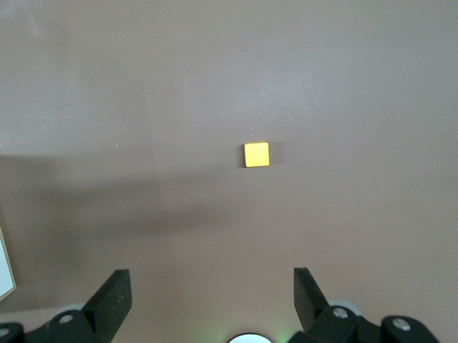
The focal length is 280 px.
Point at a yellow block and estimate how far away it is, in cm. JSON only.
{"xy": [256, 150], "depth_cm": 60.5}
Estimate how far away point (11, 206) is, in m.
0.68
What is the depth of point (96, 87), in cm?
63.0
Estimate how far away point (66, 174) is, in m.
0.66
